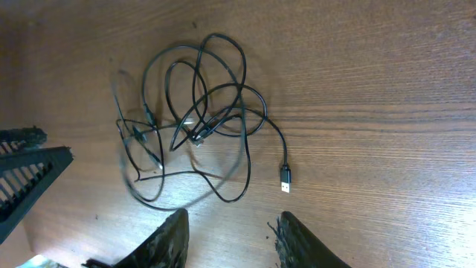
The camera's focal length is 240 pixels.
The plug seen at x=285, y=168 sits 0.221 meters from the gripper's fingertips.
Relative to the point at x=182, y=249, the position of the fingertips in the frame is higher.
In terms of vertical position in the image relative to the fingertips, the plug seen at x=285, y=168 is further up.
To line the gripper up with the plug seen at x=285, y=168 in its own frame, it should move 0.061 meters right and 0.097 meters down.
